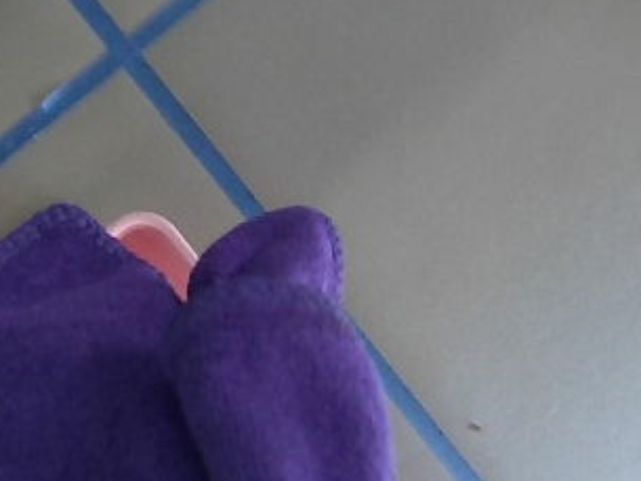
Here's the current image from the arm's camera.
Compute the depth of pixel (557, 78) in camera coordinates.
About 509 mm from the camera.
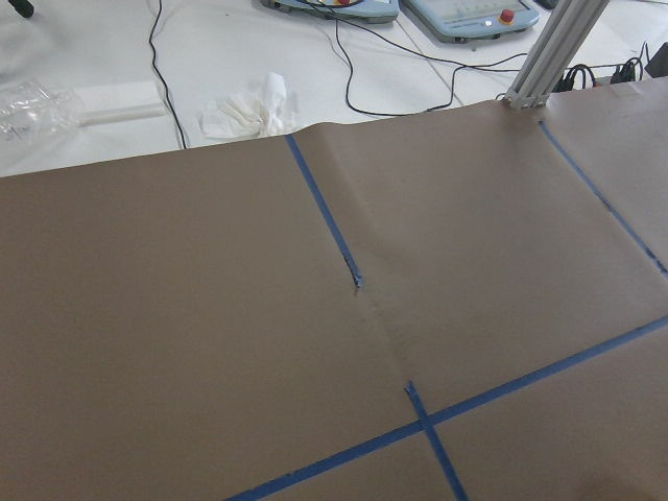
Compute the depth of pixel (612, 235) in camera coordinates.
About 645 mm from the camera.
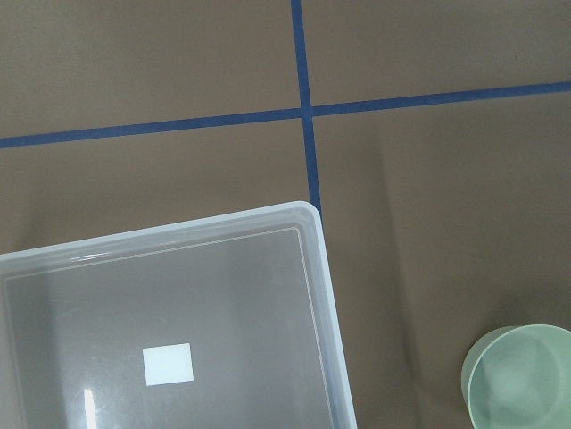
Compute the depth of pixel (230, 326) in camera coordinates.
About 390 mm from the camera.
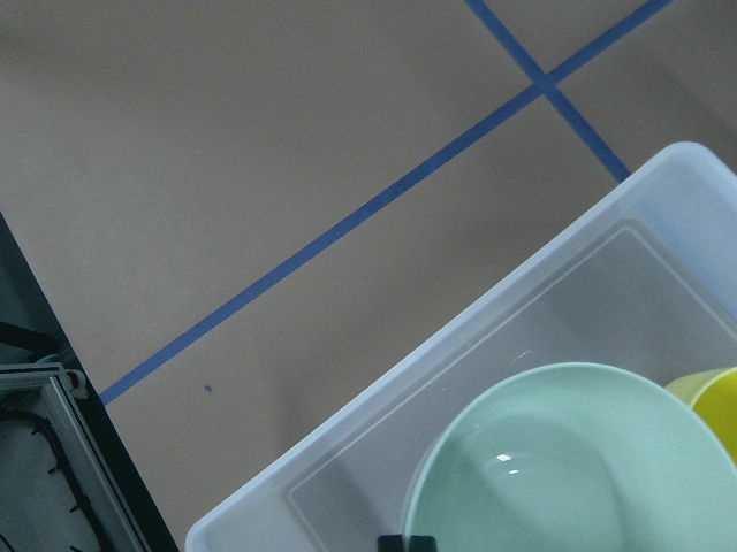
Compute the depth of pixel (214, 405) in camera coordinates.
About 384 mm from the camera.
